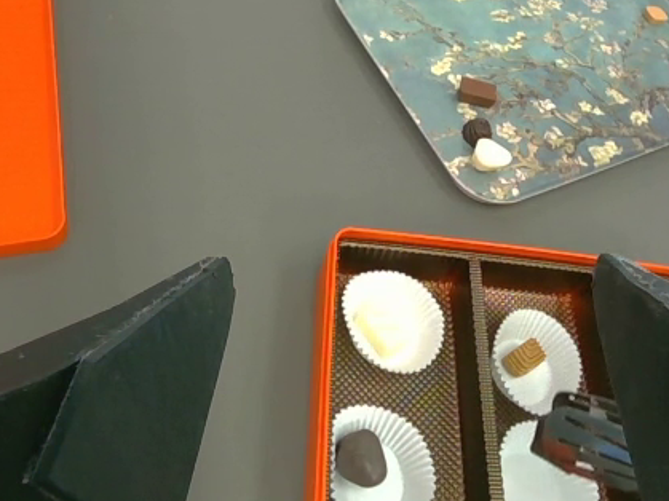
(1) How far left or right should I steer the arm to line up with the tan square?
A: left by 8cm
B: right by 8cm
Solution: B
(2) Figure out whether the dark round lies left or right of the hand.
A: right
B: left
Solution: A
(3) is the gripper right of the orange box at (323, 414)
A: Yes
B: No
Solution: A
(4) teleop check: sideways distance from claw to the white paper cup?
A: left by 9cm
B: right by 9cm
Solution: B
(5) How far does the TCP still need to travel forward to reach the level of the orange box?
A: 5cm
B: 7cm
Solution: A
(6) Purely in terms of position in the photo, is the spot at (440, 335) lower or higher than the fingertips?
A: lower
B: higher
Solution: A
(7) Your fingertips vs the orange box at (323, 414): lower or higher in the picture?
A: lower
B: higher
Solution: B
